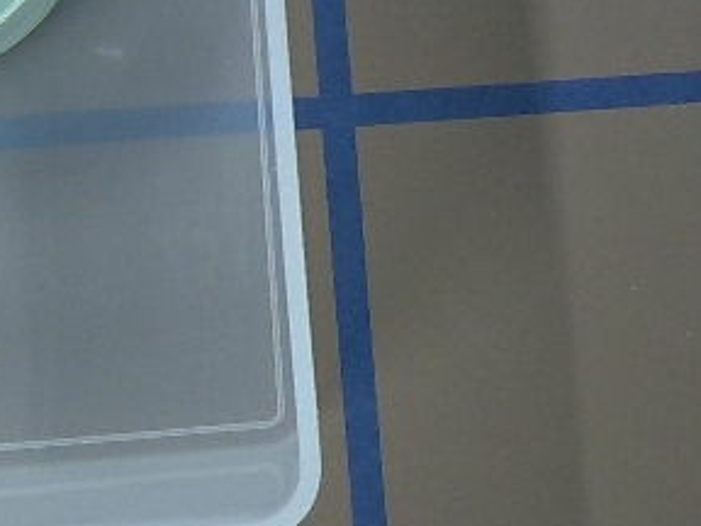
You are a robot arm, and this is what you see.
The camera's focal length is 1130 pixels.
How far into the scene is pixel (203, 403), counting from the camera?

34.0 centimetres

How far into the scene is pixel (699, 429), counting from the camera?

33.6 centimetres

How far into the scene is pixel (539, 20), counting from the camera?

34.5 centimetres

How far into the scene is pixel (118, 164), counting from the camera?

34.6 centimetres

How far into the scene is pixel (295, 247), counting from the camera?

24.5 centimetres

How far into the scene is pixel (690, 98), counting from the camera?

34.2 centimetres

